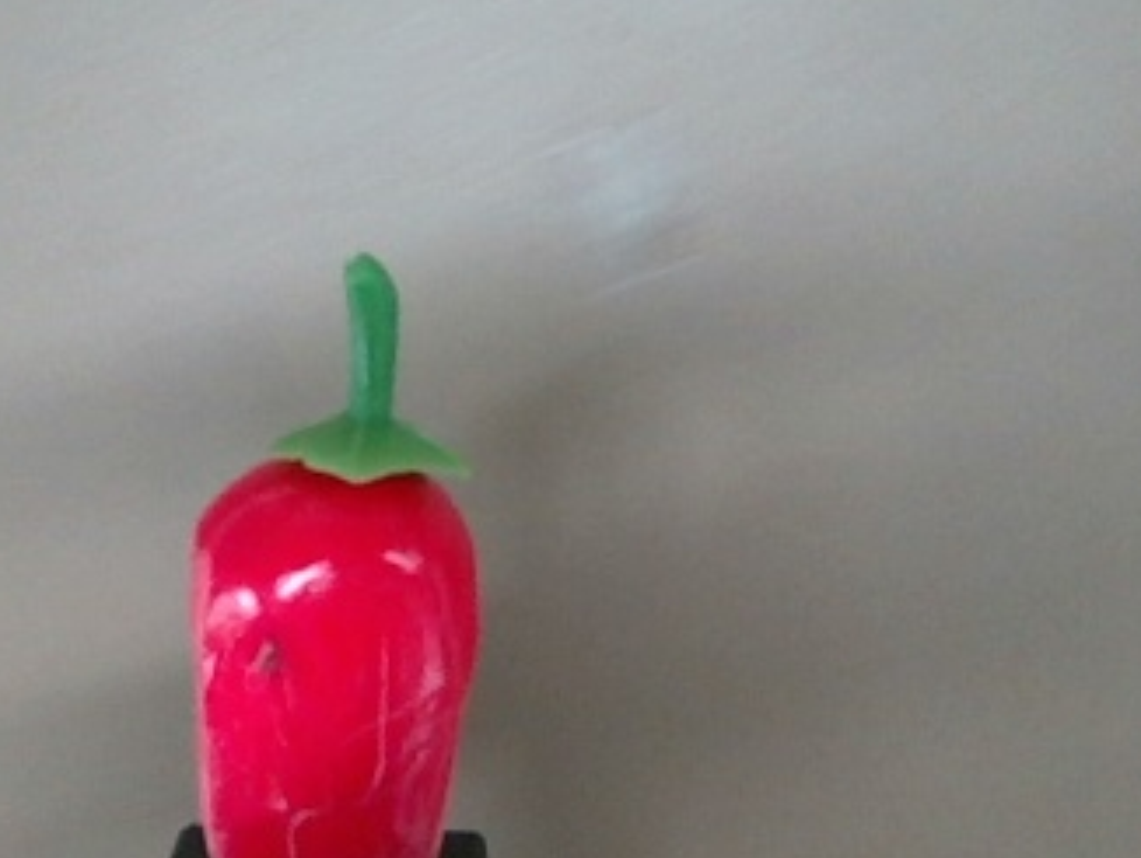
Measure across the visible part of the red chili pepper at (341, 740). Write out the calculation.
Actual span ≈ 2.7 cm
Edges: (197, 740), (460, 740)
Span in pixels = 460 − 197 = 263 px
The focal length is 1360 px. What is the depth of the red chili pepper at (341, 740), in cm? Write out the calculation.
Depth = focal length × actual span ÷ span in pixels = 1360 × 2.7 ÷ 263 = 14.0 cm
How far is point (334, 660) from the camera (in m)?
0.130
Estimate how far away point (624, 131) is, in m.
0.258
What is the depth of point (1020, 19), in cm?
25.1
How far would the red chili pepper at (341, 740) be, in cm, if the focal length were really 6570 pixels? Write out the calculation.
Depth = focal length × actual span ÷ span in pixels = 6570 × 2.7 ÷ 263 = 67.4 cm
